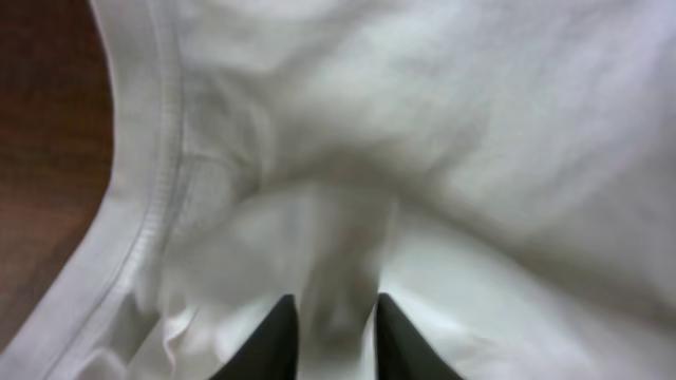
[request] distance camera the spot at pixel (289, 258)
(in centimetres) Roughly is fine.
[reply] ~13 cm
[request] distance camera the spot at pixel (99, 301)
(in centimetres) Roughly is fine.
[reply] ~12 cm
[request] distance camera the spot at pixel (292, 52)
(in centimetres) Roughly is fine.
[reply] ~13 cm
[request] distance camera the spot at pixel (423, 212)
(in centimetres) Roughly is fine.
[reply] ~13 cm
